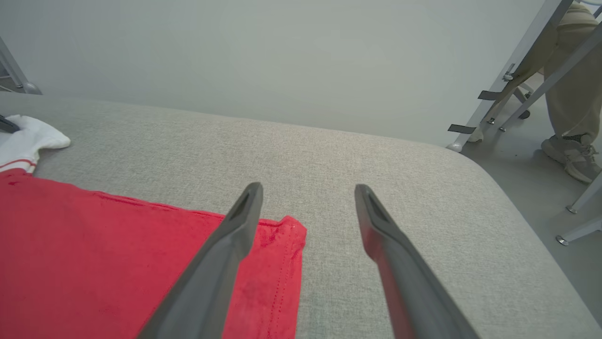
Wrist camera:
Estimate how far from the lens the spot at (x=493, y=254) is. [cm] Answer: The camera is 22.5cm from the spot at (x=493, y=254).
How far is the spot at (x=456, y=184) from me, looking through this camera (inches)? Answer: That's 11.9in.
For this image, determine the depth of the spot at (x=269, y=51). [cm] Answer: Looks like 49.6cm.
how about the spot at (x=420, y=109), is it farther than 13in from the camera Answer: yes
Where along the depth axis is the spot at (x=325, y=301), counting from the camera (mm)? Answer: Close to 171mm.
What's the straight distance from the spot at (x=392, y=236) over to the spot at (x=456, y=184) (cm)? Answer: Around 28.7cm.
